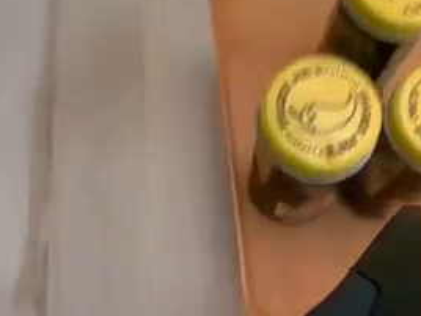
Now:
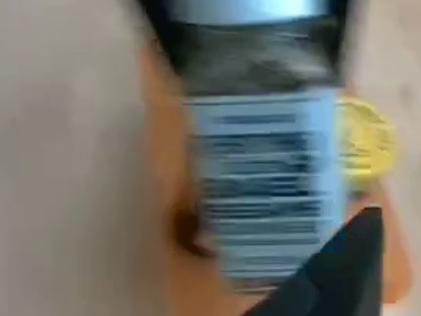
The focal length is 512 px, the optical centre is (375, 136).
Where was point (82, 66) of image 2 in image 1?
[151, 8]
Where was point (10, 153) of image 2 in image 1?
[82, 107]
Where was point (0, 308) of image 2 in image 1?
[81, 272]
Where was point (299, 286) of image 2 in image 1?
on the gripper
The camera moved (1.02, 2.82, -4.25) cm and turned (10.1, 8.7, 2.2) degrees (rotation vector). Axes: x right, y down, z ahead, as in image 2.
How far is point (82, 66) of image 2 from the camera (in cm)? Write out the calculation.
Match in image 1: (151, 8)
Lens distortion: small
Corrected for the turn = (151, 8) rotated by (-10.1, -8.7, -2.2) degrees = (55, 105)
Parallax in y = 105 - 66 = 39 px
Pixels from centre = 105 - 136 = -31 px
Depth = (focal length * move down - pixels from centre * move ahead) / parallax = (512 * 2.82 - (-31) * (-4.25)) / 39 = (1443.84 - 131.75) / 39 = 1312.09 / 39 = 33.6 cm
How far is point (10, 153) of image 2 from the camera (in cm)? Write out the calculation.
Match in image 1: (82, 107)
Lens distortion: too large to triangulate
Depth by eye ~ 29.3 cm
